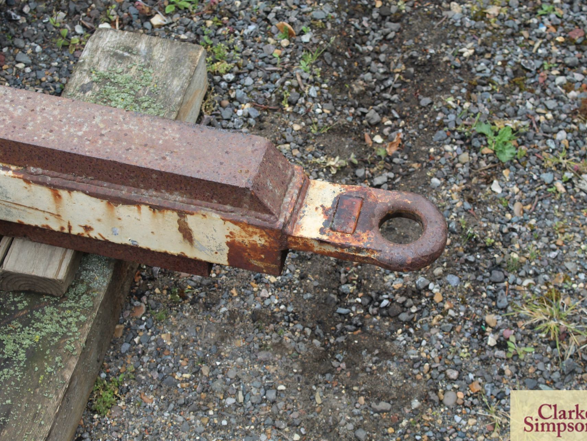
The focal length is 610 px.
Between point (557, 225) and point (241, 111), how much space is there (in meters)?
1.79

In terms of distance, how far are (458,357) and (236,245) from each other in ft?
4.21

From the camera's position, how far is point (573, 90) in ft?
12.1

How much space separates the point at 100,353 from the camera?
8.53 ft

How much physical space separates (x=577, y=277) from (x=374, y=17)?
2.00m

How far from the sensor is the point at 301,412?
259 centimetres

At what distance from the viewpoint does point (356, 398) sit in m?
2.62

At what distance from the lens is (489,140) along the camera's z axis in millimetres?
3430

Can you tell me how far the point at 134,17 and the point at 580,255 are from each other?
2.86 metres

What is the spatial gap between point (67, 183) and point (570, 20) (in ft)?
11.3

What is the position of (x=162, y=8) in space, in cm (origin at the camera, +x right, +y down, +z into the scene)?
(-81, -131, 380)

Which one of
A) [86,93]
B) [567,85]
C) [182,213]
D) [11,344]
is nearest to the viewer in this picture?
[182,213]

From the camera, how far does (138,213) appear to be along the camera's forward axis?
2023 mm

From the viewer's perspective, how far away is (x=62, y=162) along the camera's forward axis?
197 cm

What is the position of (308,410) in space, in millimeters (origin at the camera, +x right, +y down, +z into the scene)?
(65, 800, 2595)

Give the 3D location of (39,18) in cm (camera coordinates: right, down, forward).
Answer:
(-152, -120, 365)

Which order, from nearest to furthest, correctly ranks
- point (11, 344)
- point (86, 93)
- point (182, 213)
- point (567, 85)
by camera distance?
point (182, 213) → point (11, 344) → point (86, 93) → point (567, 85)

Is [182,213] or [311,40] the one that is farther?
[311,40]

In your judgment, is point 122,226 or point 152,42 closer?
point 122,226

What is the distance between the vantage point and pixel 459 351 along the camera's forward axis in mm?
2779

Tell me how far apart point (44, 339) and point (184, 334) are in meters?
0.62

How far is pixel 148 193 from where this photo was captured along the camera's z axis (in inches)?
78.2

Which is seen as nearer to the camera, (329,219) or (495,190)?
(329,219)
